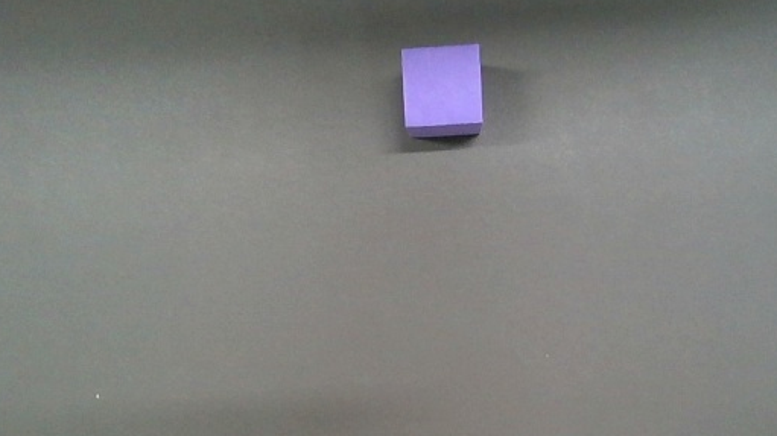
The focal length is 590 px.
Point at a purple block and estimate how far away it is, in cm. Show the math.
Pixel: (441, 75)
Edges: (403, 93), (480, 89)
Span in the image = sqrt((480 - 403)^2 + (93 - 89)^2) = 77 px
Actual span: about 6.0 cm
Distance = focal length * actual span / span in the image = 590 * 6.0 / 77 = 46.0 cm
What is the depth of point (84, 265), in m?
0.55
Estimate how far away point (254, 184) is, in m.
0.53
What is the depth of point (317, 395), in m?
0.56
